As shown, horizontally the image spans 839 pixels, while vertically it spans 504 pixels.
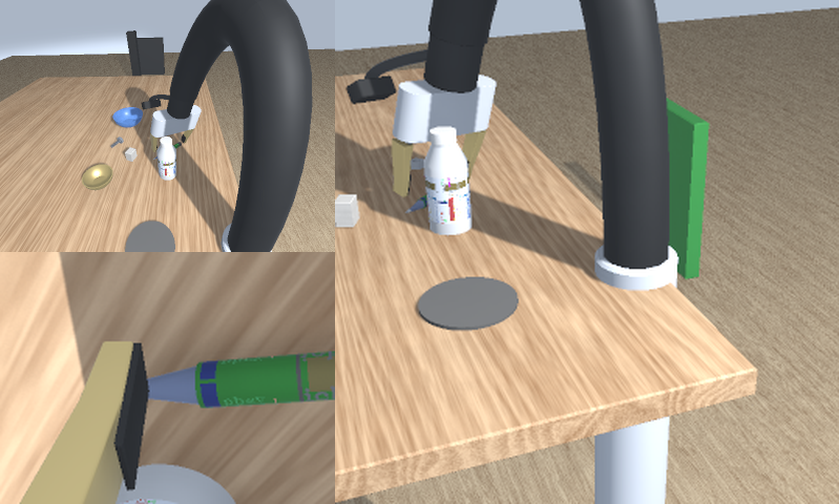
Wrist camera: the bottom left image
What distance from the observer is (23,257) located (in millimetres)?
142

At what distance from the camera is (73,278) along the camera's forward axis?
0.469ft

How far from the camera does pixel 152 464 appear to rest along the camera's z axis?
184 mm

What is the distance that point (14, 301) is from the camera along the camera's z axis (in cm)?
15.3

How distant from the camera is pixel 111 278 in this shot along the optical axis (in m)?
0.140
